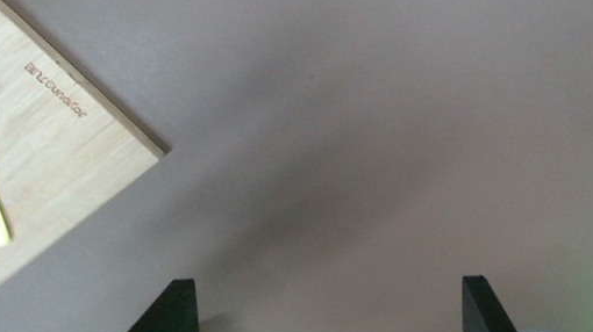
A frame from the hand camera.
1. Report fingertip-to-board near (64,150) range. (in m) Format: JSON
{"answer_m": 0.435}
